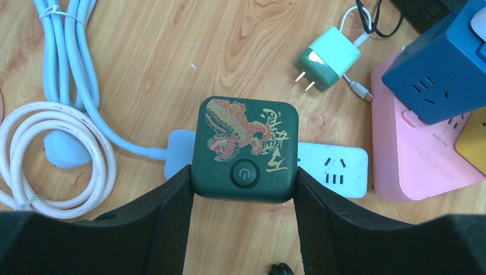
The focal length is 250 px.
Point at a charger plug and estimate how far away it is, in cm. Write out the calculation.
Location: (331, 54)
Edges: (314, 42), (345, 71)
Span in pixels = √((345 − 314)² + (71 − 42)²) = 42 px
True span ≈ 3.9 cm
Depth = focal length × true span ÷ span in pixels = 250 × 3.9 ÷ 42 = 23.2 cm
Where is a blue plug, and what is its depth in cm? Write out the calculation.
Location: (68, 154)
Edges: (55, 130), (74, 167)
Span in pixels = √((74 − 55)² + (167 − 130)²) = 42 px
True span ≈ 3.3 cm
Depth = focal length × true span ÷ span in pixels = 250 × 3.3 ÷ 42 = 19.6 cm
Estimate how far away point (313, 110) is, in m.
0.24
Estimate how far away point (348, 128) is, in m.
0.25
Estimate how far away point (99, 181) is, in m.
0.20
